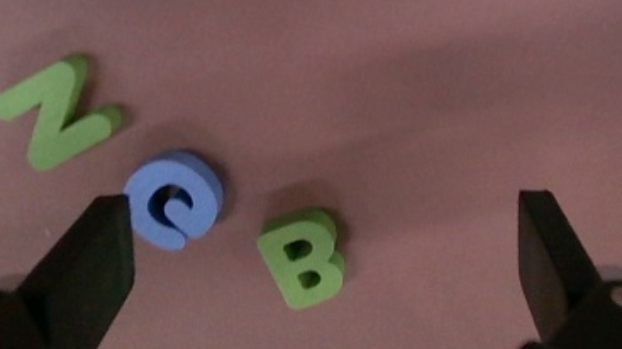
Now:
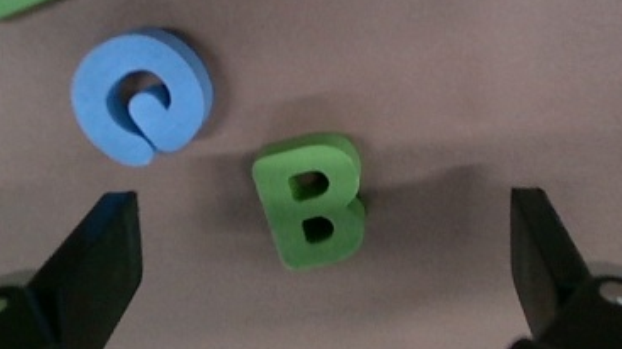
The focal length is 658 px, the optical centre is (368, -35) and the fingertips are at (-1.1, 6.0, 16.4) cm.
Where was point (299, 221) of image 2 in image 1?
[295, 274]
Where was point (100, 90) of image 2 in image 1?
[142, 201]
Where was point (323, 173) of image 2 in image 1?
[307, 241]
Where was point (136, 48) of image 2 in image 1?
[163, 169]
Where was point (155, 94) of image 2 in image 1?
[181, 199]
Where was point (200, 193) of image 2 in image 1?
[222, 262]
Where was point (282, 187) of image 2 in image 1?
[279, 252]
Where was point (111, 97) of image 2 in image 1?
[150, 204]
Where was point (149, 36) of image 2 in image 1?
[172, 160]
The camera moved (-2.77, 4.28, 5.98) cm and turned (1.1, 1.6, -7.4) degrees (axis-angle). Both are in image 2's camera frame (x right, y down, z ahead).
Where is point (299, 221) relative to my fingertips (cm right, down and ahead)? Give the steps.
Same point in image 1: (295, 274)
Lens distortion: small
Corrected for the turn = (295, 274) rotated by (-1.1, -1.6, 7.4) degrees = (235, 278)
Parallax in x = 235 − 299 = -64 px
Pixels from centre = 235 − 368 = -133 px
Depth = (focal length × move right − pixels from centre × move ahead) / parallax = (658 × (-2.77) − (-133) × 5.98) / (-64) = (-1822.66 − (-795.34)) / (-64) = -1027.32 / (-64) = 16.1 cm
Right of the camera = (x − centre x) × depth / focal length = (299 − 368) × 16.1 / 658 = -1.7 cm
Down from the camera = (y − centre y) × depth / focal length = (221 − (-35)) × 16.1 / 658 = 6.3 cm
Offset = (right, down, depth) − fingertips = (-1.7, 6.3, 16.1) − (-1.1, 6.0, 16.4) = (-0.6, 0.3, -0.3) cm
Would the fingertips close on that exact spot? yes
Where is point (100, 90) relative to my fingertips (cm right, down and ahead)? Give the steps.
Same point in image 1: (142, 201)
Lens distortion: small
Corrected for the turn = (142, 201) rotated by (-1.1, -1.6, 7.4) degrees = (90, 185)
Parallax in y = 185 − 90 = 95 px
Pixels from centre = 185 − (-35) = 220 px
Depth = (focal length × move down − pixels from centre × move ahead) / parallax = (658 × 4.28 − 220 × 5.98) / 95 = (2816.24 − 1315.6) / 95 = 1500.64 / 95 = 15.8 cm
Right of the camera = (x − centre x) × depth / focal length = (100 − 368) × 15.8 / 658 = -6.4 cm
Down from the camera = (y − centre y) × depth / focal length = (90 − (-35)) × 15.8 / 658 = 3.0 cm
Offset = (right, down, depth) − fingertips = (-6.4, 3.0, 15.8) − (-1.1, 6.0, 16.4) = (-5.3, -3.0, -0.6) cm
Would the fingertips close on that exact spot? no
